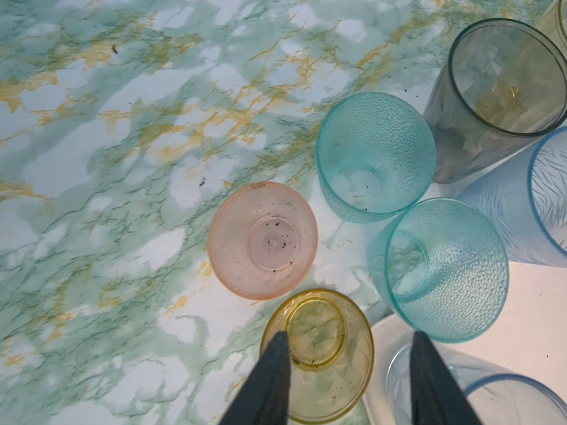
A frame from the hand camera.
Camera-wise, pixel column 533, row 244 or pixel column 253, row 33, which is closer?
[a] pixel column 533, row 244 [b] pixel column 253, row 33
[a] pixel column 533, row 244
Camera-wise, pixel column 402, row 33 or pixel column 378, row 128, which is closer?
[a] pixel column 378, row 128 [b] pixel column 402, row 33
[a] pixel column 378, row 128
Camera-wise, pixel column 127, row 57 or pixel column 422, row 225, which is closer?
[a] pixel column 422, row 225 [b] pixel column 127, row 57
[a] pixel column 422, row 225
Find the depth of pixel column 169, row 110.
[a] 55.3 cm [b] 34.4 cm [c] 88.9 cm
[b] 34.4 cm
